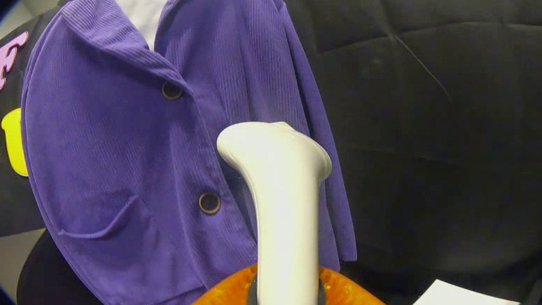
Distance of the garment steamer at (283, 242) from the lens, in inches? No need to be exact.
approx. 4 in

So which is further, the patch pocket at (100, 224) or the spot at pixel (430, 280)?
the spot at pixel (430, 280)

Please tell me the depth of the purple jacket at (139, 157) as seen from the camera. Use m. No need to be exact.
approx. 0.19 m

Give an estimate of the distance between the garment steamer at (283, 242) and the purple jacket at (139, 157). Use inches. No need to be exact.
approx. 6 in

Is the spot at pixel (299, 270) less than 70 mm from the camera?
no

